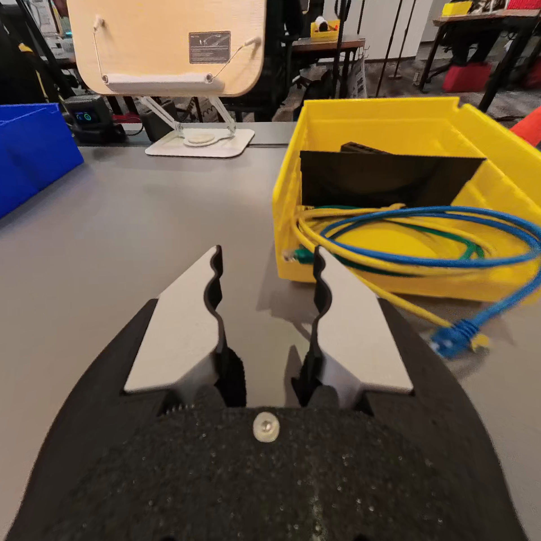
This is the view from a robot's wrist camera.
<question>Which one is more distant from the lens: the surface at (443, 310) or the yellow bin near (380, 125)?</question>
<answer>The yellow bin near (380, 125) is the more distant one.</answer>
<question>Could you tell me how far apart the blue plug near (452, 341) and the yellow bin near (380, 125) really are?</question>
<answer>They're about 33.9 cm apart.</answer>
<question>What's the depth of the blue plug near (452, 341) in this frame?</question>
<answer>Approximately 14.2 cm.</answer>
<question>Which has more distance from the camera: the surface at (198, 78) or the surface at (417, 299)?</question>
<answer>The surface at (198, 78) is further away.</answer>
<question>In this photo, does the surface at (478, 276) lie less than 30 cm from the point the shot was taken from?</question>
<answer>Yes</answer>
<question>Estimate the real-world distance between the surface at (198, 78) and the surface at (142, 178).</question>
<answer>Best guess: 19.5 cm.</answer>
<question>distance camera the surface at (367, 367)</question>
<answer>It's 6.6 cm away.</answer>
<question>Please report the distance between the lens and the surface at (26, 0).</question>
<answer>Estimated at 229.0 cm.</answer>
